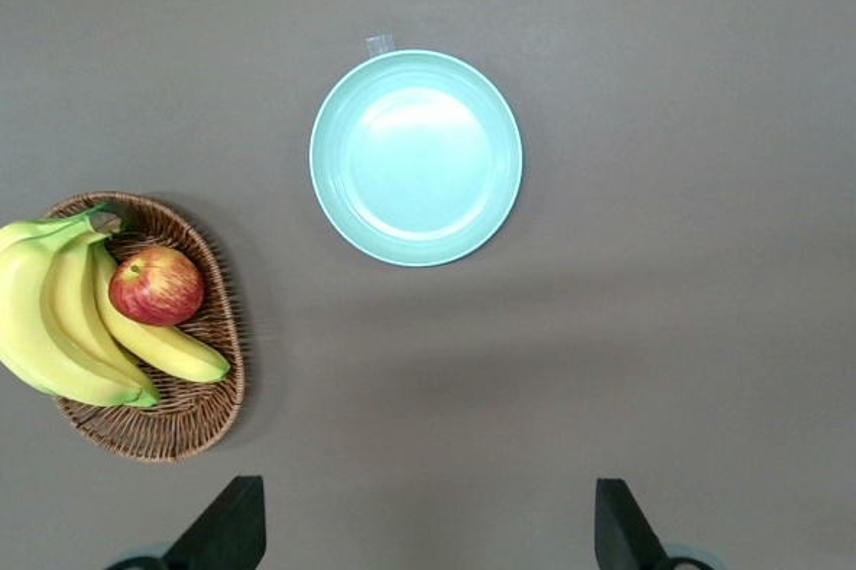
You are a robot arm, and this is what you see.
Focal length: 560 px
Prompt: What lateral correction lines the TCP up with the plate at pixel column 415, row 159? Round it.
Response: left 4 cm

Prompt: Tell me whether the hand should shift up or down, as the wrist camera sees it, to point at the plate at pixel column 415, row 159.
Response: up

Prompt: How far forward along the gripper's pointing direction does the plate at pixel column 415, row 159 sit relative to the gripper's fingertips? Round it.
Response: approximately 38 cm

